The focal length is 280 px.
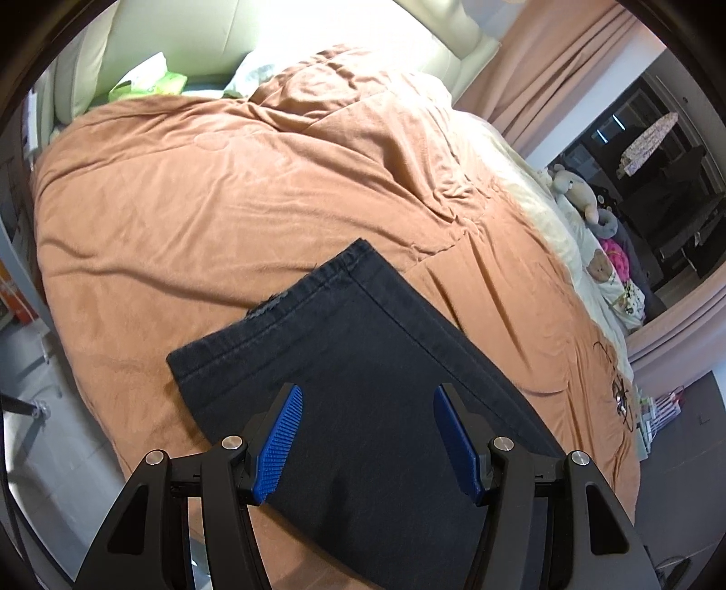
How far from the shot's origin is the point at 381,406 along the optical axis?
0.21m

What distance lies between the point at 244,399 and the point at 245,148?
0.34 meters

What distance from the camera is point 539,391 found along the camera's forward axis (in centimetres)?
37.6

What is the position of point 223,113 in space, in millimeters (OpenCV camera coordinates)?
(-234, -332, 330)

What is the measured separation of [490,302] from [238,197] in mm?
397

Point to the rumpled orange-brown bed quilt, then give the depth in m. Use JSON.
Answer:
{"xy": [204, 204], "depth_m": 0.240}

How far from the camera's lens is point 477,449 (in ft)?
0.23

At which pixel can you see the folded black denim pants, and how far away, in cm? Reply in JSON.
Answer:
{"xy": [363, 376], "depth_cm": 22.2}

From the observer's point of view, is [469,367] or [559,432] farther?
[559,432]

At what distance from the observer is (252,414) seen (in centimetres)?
15.8

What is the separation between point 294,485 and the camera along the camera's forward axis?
0.15 metres

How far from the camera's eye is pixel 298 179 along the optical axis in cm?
33.4

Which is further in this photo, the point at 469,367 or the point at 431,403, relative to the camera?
the point at 469,367

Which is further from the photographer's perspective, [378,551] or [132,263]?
[132,263]

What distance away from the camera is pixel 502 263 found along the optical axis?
50.9 cm

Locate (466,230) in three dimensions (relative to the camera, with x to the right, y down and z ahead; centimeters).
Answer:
(19.6, -15.8, 49.6)

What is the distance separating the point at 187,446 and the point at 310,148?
402mm

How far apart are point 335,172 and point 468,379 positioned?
0.34 meters

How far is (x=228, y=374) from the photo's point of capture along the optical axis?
0.528 feet
